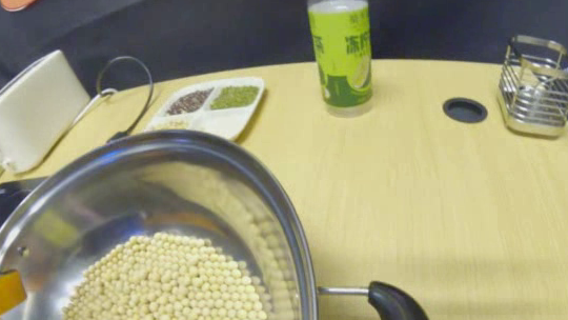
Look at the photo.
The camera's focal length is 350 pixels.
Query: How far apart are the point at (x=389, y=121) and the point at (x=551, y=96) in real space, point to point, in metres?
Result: roughly 0.198 metres
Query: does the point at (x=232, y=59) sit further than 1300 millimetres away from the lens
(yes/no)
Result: no
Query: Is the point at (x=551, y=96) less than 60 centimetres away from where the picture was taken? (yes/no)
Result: yes
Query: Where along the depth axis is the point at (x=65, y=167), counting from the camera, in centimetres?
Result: roughly 23.7 centimetres
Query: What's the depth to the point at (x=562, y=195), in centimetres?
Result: roughly 24.6 centimetres
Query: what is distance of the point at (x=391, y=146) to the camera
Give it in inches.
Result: roughly 13.8 inches
